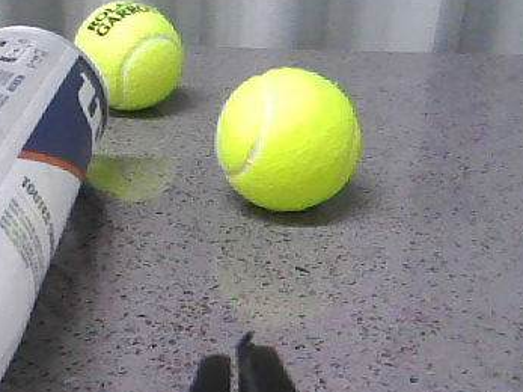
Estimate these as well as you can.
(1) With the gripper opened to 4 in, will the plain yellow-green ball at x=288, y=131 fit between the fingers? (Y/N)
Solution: Y
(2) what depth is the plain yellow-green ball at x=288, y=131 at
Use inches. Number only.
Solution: 12.6
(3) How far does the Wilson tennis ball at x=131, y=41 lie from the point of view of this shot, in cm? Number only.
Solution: 43.5
